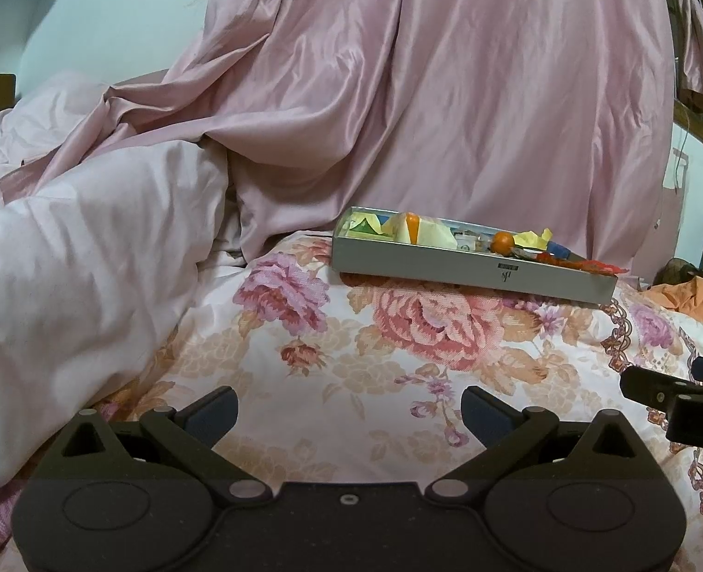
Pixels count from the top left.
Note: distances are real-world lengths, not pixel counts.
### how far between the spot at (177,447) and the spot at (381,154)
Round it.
Roughly 64 cm.

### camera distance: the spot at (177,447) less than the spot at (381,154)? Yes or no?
Yes.

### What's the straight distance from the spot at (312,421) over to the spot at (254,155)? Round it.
Roughly 32 cm.

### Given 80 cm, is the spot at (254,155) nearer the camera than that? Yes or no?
Yes.

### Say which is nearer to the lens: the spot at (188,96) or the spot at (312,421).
The spot at (312,421).

